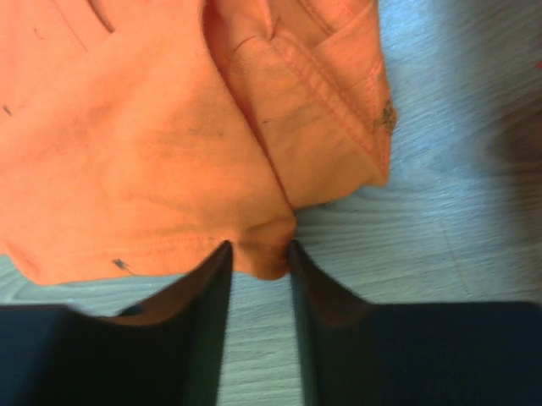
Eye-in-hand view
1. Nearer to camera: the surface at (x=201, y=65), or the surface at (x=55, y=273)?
The surface at (x=201, y=65)
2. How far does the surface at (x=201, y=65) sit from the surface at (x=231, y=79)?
About 1.1 cm
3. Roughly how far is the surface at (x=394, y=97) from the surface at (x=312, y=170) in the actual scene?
About 4.2 cm
